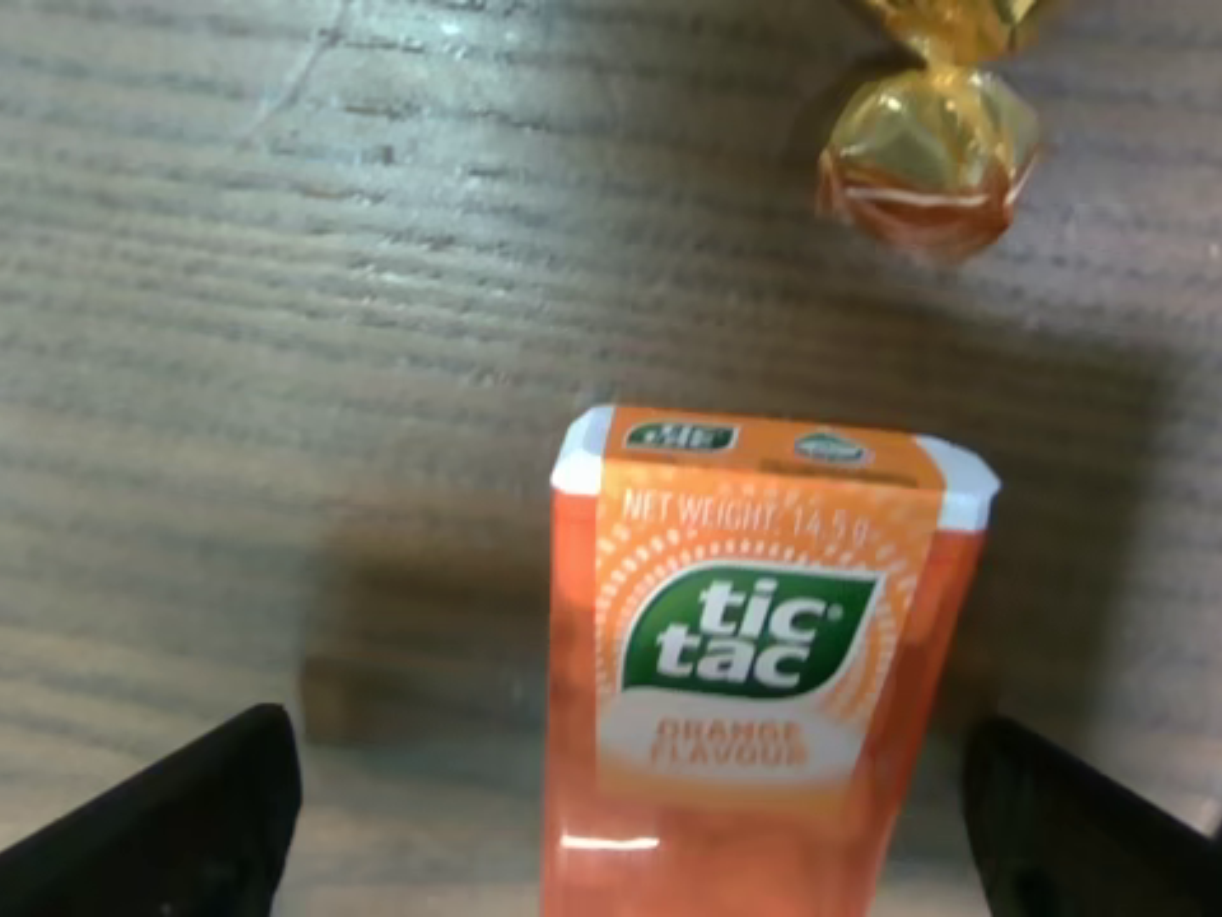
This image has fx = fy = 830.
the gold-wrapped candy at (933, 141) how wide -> 1.7 cm
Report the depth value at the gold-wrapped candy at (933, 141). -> 7.0 cm
